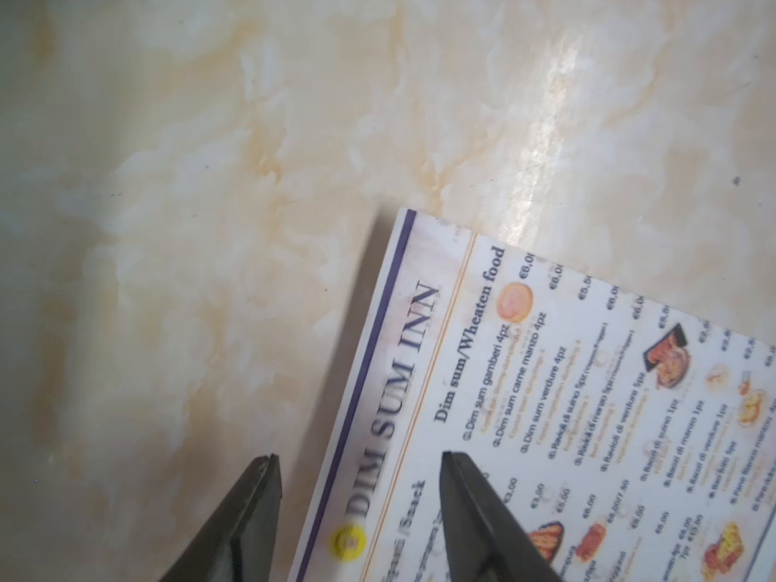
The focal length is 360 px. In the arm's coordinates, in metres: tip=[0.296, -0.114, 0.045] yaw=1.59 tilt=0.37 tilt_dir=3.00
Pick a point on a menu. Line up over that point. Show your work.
Menu: at (588, 411)
Going straight down, the gripper lands at: (351, 418)
Offset right in the image ≈ 0.089 m
Offset up in the image ≈ -0.004 m
Image right, in the arm's axes = (cos(yaw), sin(yaw)) = (cos(1.59), sin(1.59)) = (-0.019, 1.000)
Image up, in the arm's axes = (-sin(yaw), cos(yaw)) = (-1.000, -0.019)
Move = offset right × image right + offset up × image up = 0.089 × (-0.019, 1.000) + (-0.004) × (-1.000, -0.019) = (0.002, 0.089) m
New position = tip + move = (0.296, -0.114) + (0.002, 0.089) = (0.298, -0.025) m
Distance to move = √(0.002² + 0.089²) = 0.089 m
Lined up before moving (within 0.02 m)? 0.089 ≥ 0.02, so no
